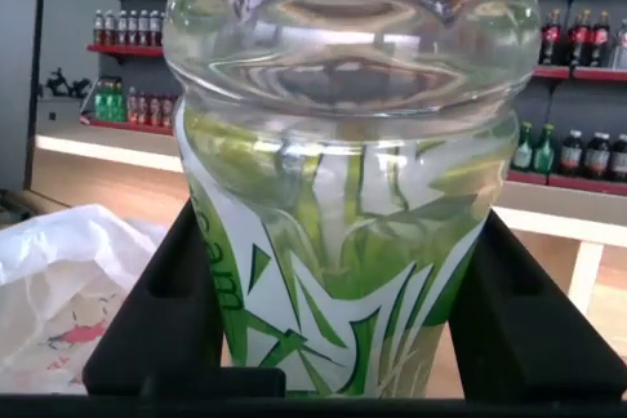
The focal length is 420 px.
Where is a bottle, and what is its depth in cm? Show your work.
Location: (573, 145)
Edges: (569, 176), (573, 131)
Apparent size = √((573 − 569)² + (176 − 131)²) = 45 px
Actual size ≈ 17.3 cm
Distance = focal length × actual size ÷ apparent size = 420 × 17.3 ÷ 45 = 161.5 cm
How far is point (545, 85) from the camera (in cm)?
170.4
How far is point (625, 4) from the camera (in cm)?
143.2
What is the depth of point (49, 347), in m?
0.428
